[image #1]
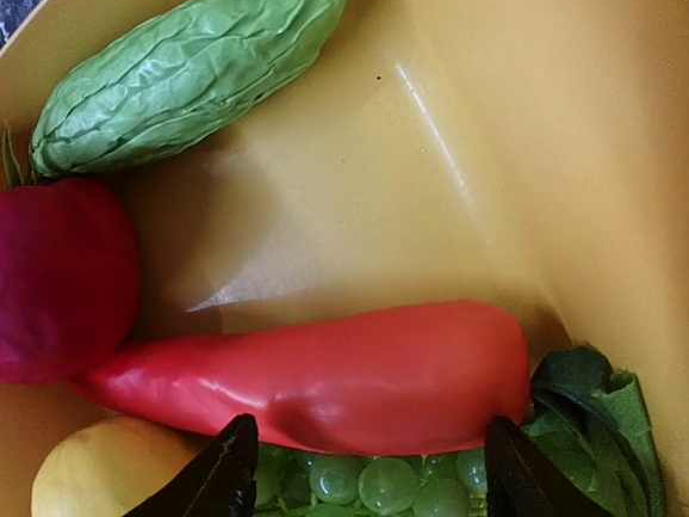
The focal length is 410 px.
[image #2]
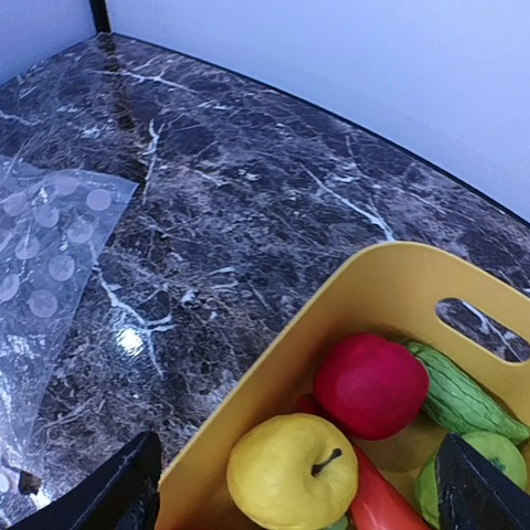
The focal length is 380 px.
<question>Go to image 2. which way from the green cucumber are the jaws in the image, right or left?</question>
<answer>left</answer>
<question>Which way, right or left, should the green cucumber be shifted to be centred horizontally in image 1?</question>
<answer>right</answer>
